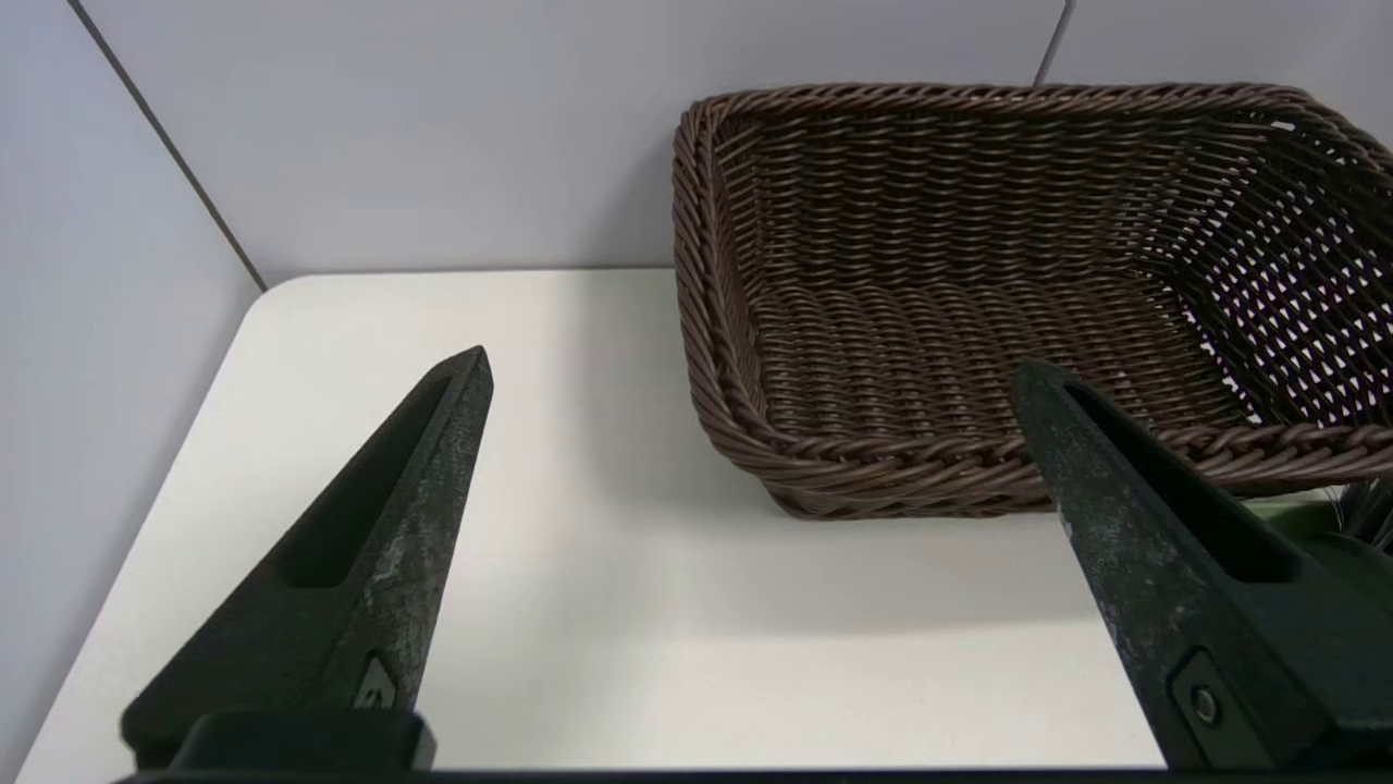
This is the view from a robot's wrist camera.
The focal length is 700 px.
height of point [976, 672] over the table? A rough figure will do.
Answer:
0 millimeters.
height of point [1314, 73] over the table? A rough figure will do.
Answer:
110 millimeters.
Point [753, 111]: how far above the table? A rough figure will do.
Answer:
104 millimeters.
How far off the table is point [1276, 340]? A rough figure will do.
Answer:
39 millimeters.
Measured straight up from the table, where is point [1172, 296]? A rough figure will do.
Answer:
16 millimeters.
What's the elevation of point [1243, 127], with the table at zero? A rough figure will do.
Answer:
96 millimeters.
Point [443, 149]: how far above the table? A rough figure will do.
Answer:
76 millimeters.
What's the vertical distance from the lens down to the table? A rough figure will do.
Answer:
272 millimeters.
